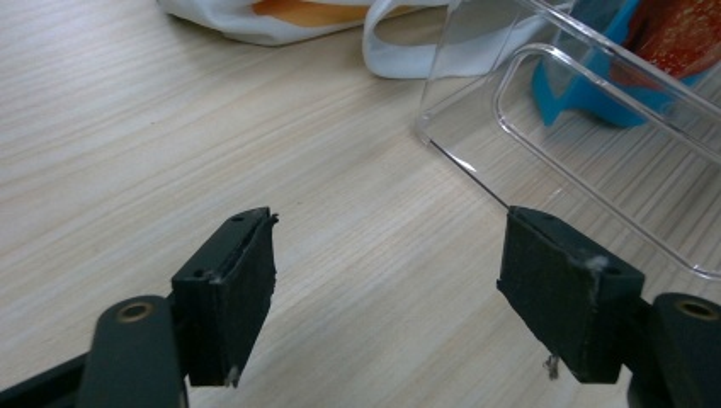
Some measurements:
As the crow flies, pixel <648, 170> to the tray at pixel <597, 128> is 3.2cm.
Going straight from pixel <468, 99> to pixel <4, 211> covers 20.8cm.
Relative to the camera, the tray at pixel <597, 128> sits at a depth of 19.4cm.
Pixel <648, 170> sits 18.2cm from the camera.
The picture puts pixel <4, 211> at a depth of 13.8cm.
